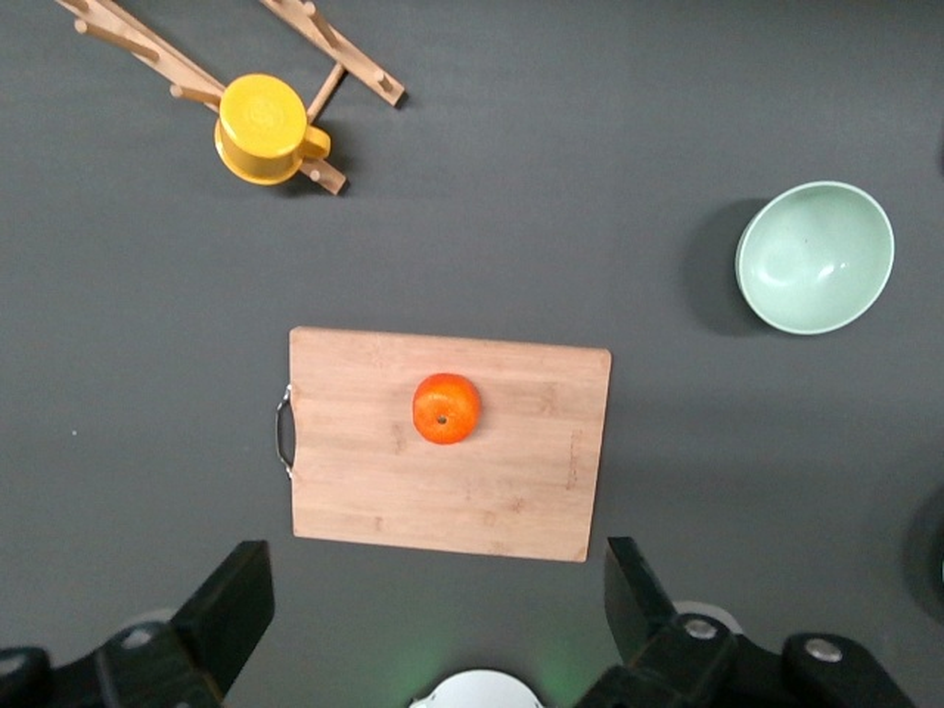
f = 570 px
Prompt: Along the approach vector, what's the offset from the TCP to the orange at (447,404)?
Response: 14.8 in

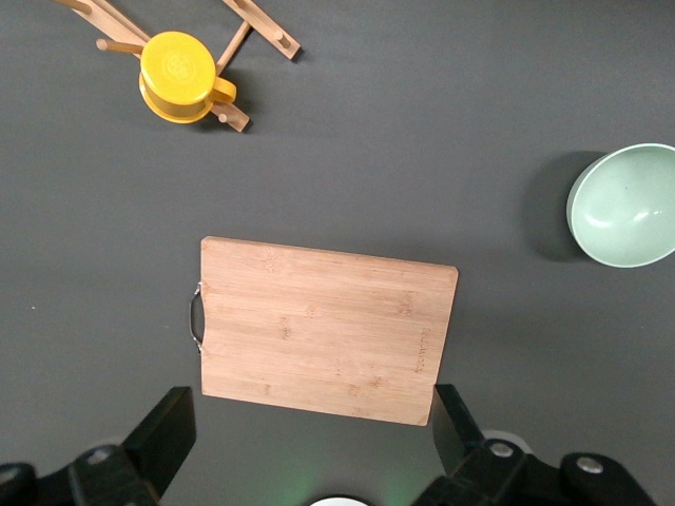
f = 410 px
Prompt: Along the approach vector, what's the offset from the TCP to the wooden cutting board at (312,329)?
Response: 15.0 in

